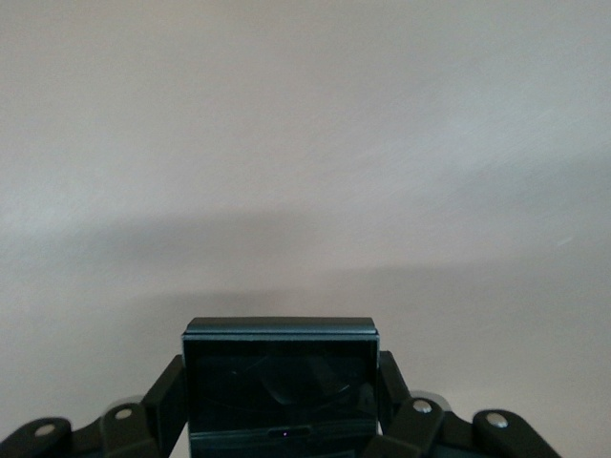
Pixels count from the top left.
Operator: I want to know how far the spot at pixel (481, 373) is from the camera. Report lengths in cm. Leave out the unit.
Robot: 24.4
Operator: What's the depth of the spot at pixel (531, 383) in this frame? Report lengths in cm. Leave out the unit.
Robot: 24.4
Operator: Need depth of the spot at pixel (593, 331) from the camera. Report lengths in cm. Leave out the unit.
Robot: 24.0
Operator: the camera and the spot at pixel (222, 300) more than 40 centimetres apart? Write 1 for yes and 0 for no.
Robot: 0
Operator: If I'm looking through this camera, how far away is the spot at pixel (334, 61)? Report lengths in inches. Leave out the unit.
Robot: 8.9
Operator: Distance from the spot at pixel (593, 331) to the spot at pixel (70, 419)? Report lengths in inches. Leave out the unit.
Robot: 14.1
